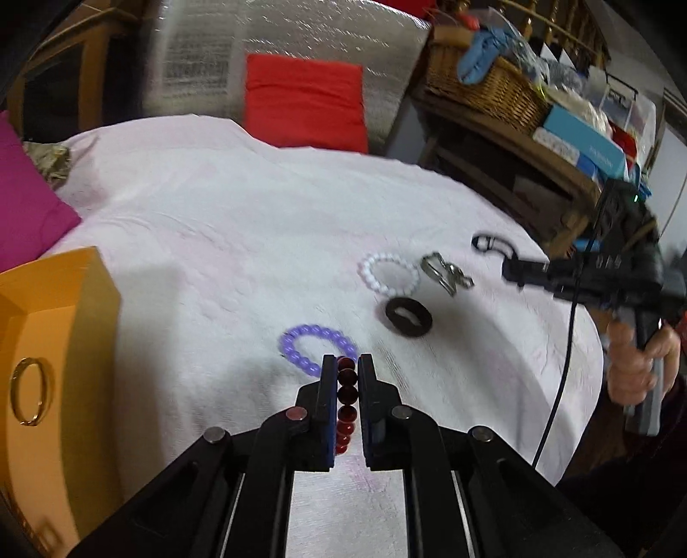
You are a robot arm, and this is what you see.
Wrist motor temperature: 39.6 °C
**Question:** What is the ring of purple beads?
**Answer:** Bracelet

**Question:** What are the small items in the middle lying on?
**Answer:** They are lying on a surface covered with a white cloth.

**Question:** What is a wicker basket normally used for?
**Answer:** It is used for storing or carrying things.

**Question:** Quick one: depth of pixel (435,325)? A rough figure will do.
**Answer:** 26 cm

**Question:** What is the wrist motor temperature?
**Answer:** 39.6 °C

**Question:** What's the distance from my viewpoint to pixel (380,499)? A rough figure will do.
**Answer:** 13 cm

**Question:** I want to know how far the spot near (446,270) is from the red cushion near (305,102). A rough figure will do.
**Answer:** 68 cm

